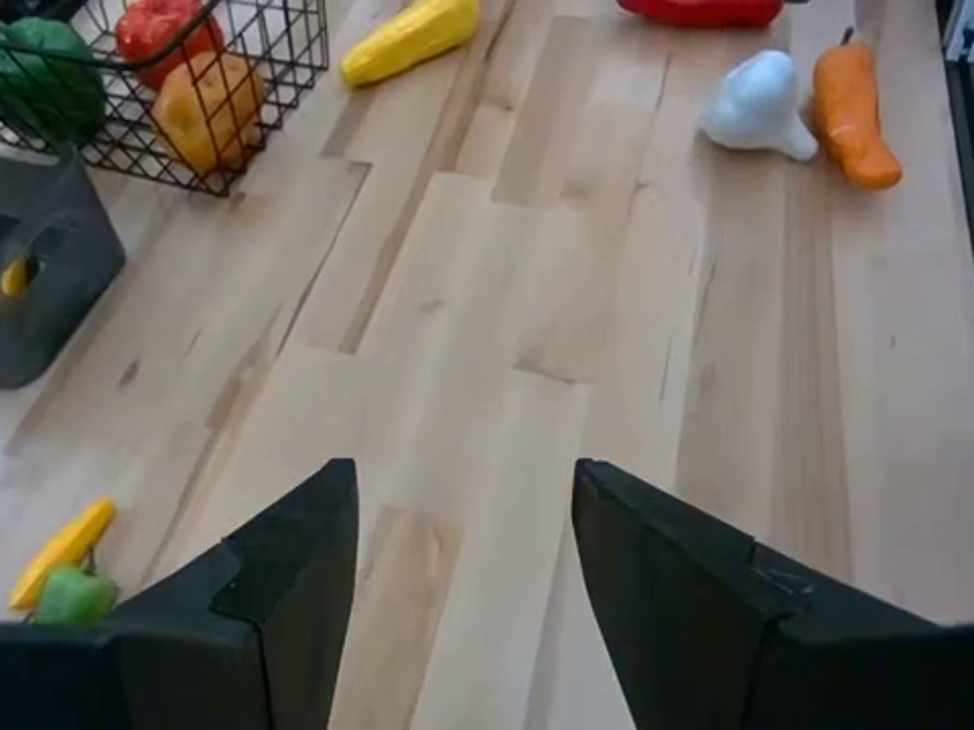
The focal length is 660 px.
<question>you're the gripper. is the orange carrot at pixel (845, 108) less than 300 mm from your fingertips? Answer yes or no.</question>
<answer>no</answer>
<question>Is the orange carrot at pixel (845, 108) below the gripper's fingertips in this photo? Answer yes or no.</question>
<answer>no</answer>
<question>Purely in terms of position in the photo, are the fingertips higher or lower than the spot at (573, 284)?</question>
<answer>lower</answer>
